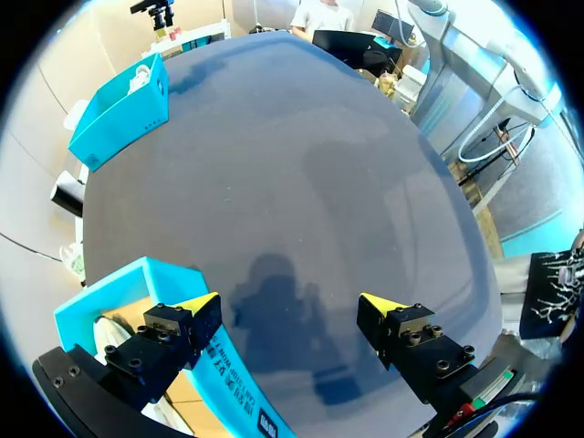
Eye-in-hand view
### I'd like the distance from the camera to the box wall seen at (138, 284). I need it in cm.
About 18.0 cm.

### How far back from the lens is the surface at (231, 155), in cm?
Approximately 35.3 cm.

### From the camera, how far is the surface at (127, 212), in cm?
Around 30.4 cm.

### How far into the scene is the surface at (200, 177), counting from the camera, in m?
Around 0.335 m.

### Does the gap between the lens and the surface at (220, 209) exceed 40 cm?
no

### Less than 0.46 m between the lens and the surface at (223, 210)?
yes

